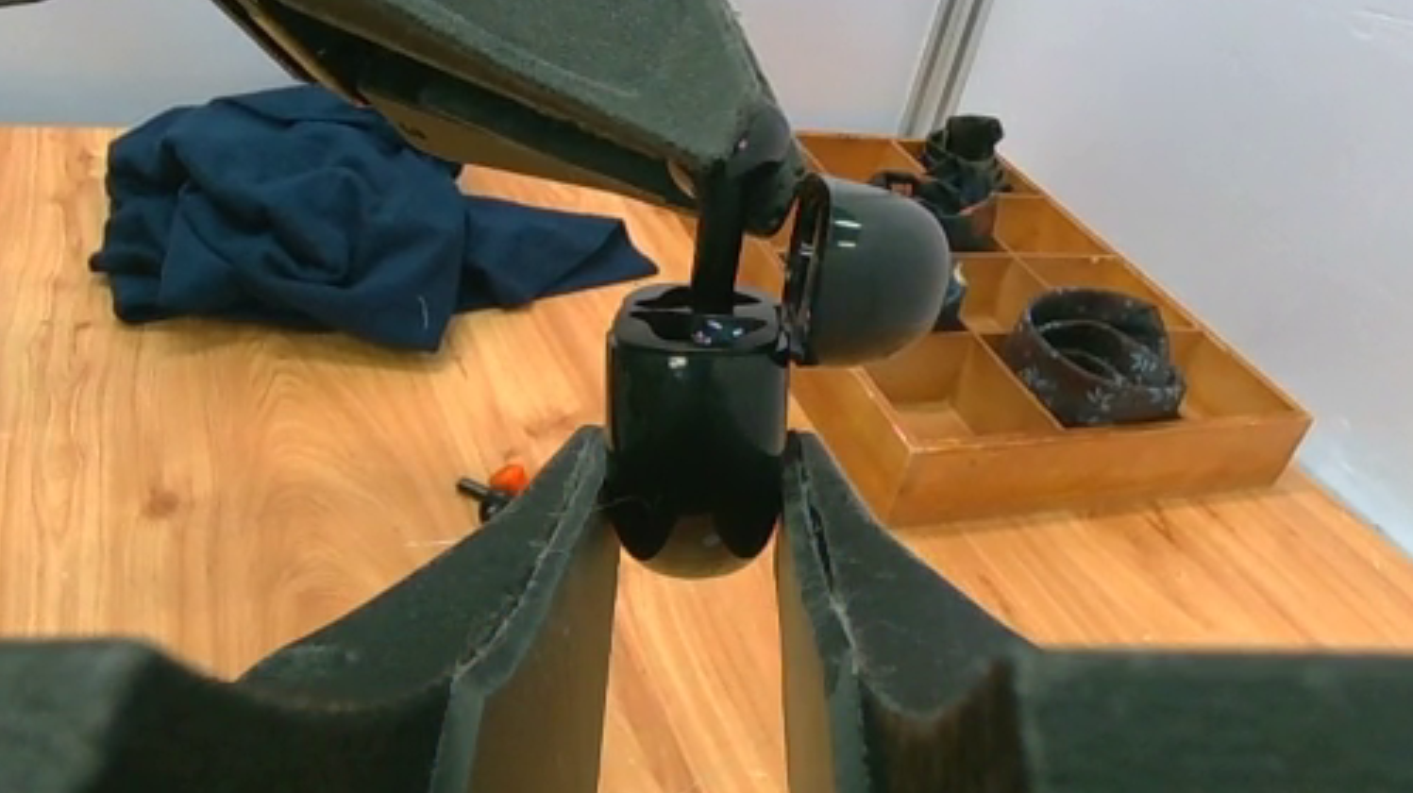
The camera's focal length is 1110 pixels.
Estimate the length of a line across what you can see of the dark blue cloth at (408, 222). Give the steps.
Physical size ≈ 28.0 cm
Opposite edges: (110, 193), (628, 245)
Size in the image = √((628 - 110)² + (245 - 193)²) = 521 px
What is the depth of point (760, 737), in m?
0.398
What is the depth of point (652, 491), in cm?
12.1
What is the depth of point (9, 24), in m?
0.643
